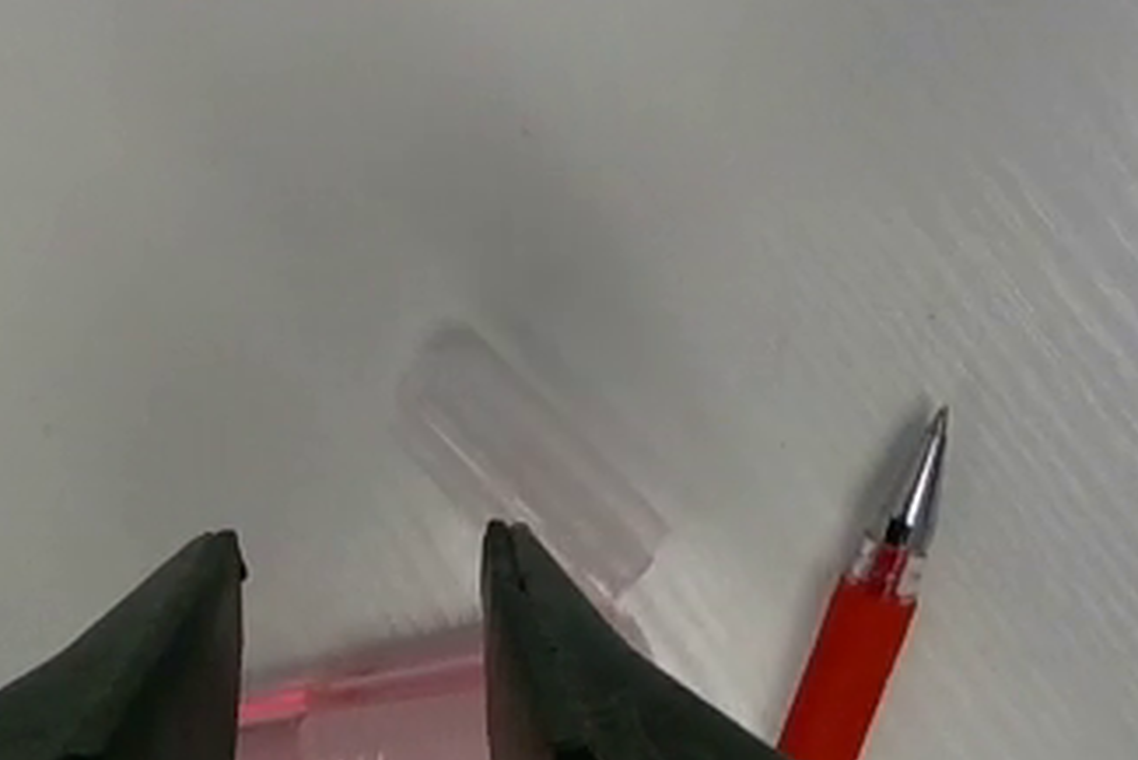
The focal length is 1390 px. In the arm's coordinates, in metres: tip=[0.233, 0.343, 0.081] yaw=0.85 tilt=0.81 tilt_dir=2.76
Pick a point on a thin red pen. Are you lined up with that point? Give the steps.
Thin red pen: at (873, 604)
Spot straight below the gripper: (500, 465)
Gap right in the image: about 0.051 m
Gap up in the image: about -0.015 m
Image right, in the arm's axes = (cos(yaw), sin(yaw)) = (cos(0.85), sin(0.85)) = (0.660, 0.751)
Image up, in the arm's axes = (-sin(yaw), cos(yaw)) = (-0.751, 0.660)
Move = gap right * image right + gap up * image up = 0.051 * (0.660, 0.751) + (-0.015) * (-0.751, 0.660) = (0.045, 0.028) m
Goal = tip + move = (0.233, 0.343) + (0.045, 0.028) = (0.278, 0.371) m
Length of the move = sqrt(0.045^2 + 0.028^2) = 0.053 m
Lined up (within 0.02 m)? 0.053 >= 0.02, so no
